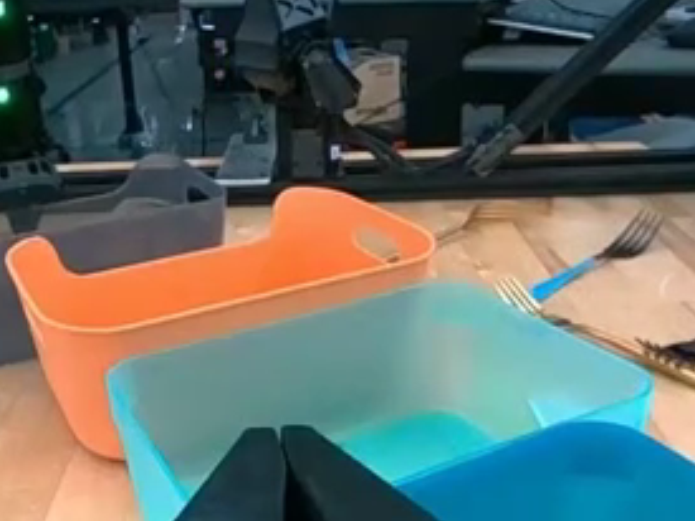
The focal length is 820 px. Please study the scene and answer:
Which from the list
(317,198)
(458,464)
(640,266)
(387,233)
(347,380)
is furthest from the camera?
(640,266)

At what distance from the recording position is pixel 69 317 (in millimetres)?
442

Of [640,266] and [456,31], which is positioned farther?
[456,31]

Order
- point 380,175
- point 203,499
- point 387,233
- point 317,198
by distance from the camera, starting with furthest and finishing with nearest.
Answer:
point 380,175, point 317,198, point 387,233, point 203,499

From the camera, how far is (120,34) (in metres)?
3.575

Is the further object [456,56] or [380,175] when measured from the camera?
[456,56]

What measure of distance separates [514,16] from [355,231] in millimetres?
712

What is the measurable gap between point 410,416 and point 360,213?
117mm

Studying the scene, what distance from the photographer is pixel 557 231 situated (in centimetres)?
67.9

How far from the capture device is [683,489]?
277mm

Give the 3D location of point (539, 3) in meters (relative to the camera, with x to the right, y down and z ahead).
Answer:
(0.245, -0.337, 1.167)

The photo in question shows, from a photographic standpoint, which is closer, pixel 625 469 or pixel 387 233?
pixel 625 469

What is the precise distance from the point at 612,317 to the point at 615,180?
267 millimetres

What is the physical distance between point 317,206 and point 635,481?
0.850 ft

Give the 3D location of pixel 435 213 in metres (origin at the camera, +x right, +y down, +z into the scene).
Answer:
(0.070, -0.038, 0.714)

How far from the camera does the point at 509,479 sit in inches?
11.10

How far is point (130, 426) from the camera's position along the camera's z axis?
288mm

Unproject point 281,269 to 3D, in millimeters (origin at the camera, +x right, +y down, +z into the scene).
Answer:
(-42, 6, 513)

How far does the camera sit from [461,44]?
3.426 feet

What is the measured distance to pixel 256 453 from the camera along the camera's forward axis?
0.093 m

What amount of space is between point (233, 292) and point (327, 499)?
426 millimetres

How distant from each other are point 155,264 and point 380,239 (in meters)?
0.131

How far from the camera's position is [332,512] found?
78 mm
